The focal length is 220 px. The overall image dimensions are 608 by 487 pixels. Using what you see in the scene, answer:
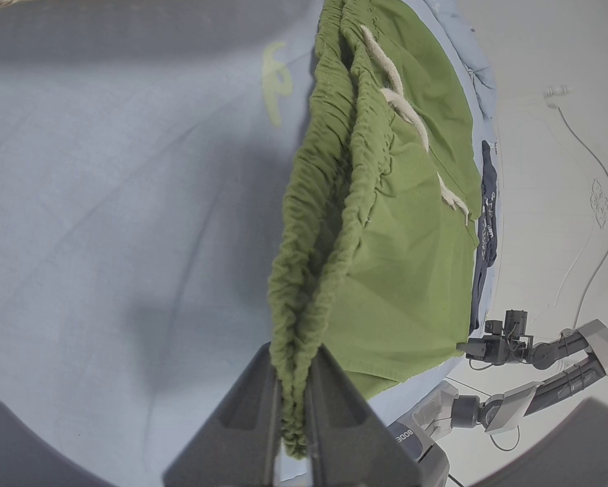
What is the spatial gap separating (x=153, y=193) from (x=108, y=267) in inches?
1.38

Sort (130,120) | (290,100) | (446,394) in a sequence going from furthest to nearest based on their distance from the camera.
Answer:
(446,394) → (290,100) → (130,120)

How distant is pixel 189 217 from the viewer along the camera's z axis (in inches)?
3.30

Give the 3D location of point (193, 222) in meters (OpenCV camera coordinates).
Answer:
(-0.048, -0.009, 0.085)

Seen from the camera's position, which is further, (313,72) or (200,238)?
(313,72)

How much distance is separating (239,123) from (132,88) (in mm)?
52

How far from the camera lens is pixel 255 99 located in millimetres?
95

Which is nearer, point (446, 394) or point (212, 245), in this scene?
point (212, 245)

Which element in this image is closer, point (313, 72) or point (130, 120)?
point (130, 120)

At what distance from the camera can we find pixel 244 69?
8.9 cm

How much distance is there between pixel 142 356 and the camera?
74 millimetres

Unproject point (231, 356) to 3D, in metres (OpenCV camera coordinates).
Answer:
(-0.038, 0.060, 0.101)

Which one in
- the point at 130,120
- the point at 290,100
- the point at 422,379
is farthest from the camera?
the point at 422,379

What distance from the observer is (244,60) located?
0.088 metres

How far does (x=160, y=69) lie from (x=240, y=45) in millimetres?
46

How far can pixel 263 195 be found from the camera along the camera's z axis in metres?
0.105

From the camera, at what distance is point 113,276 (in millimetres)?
66

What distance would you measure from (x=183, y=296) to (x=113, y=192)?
5.2 centimetres

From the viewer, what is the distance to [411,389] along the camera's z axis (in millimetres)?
286

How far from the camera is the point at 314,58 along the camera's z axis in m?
0.115

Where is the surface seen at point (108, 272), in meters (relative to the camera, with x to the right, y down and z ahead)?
(-0.077, 0.013, 0.064)

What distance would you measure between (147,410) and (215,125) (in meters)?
0.144

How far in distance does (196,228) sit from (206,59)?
8.4 centimetres
